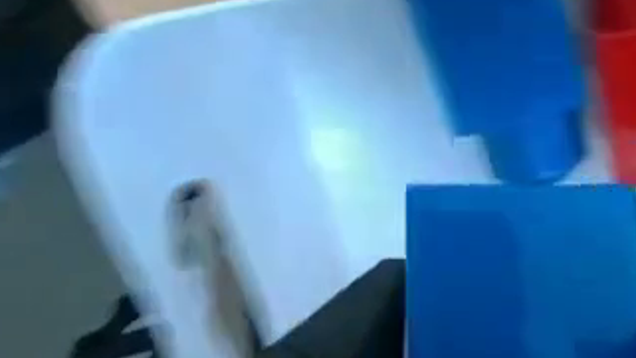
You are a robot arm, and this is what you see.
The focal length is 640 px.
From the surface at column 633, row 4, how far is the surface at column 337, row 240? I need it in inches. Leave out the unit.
4.7
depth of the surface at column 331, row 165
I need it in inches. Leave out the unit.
8.1
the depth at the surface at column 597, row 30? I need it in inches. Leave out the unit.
5.6
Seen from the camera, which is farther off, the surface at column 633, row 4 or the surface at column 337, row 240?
surface at column 337, row 240
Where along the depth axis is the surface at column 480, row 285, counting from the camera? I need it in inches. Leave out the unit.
3.2
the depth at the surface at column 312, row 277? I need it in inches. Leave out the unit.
8.0
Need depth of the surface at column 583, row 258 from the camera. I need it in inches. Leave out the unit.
3.1
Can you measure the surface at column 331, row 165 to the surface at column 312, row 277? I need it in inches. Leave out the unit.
1.4
